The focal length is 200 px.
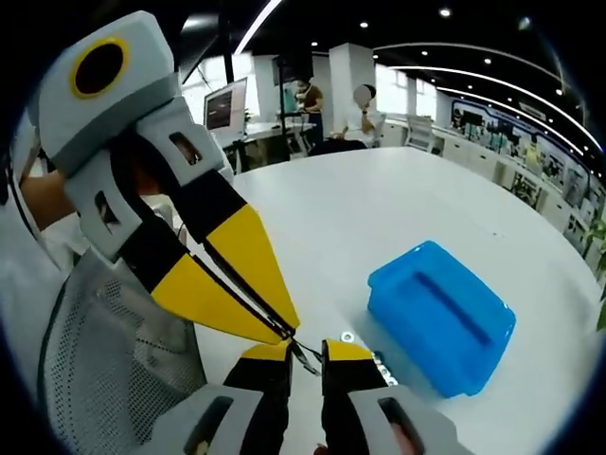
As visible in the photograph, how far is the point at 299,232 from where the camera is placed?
13.85 inches

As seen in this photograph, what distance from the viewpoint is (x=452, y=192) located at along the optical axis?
1.545ft

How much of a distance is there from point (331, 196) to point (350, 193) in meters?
0.049

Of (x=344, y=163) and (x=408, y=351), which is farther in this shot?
(x=344, y=163)

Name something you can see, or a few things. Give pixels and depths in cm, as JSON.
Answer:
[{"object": "blue plastic container", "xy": [440, 317], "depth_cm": 19.3}]

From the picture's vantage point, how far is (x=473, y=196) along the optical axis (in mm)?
456

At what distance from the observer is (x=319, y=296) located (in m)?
0.245

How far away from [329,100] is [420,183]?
4.258 m

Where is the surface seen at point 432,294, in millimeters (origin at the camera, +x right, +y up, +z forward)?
(166, -70, 220)

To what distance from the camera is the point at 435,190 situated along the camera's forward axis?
1.577 ft

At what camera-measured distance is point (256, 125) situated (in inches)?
97.98

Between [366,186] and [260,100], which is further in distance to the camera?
[260,100]

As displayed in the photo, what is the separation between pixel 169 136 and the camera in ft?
0.213

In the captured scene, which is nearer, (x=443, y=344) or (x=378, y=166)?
(x=443, y=344)

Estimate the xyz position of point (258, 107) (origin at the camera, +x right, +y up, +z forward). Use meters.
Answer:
(-0.979, 2.743, 3.375)

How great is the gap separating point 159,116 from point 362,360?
0.474 feet

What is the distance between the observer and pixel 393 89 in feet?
12.424

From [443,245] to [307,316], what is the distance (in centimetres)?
27.1
